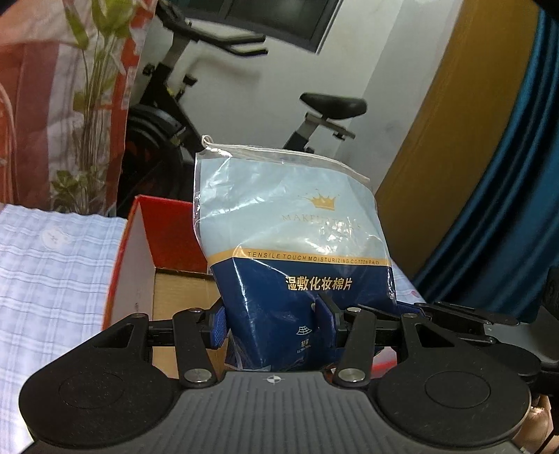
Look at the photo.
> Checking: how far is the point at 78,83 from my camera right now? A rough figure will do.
40cm
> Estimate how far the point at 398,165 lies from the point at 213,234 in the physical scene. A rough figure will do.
70cm
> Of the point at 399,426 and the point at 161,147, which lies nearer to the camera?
the point at 399,426
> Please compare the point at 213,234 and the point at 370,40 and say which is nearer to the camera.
the point at 213,234
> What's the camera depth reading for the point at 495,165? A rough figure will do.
59cm
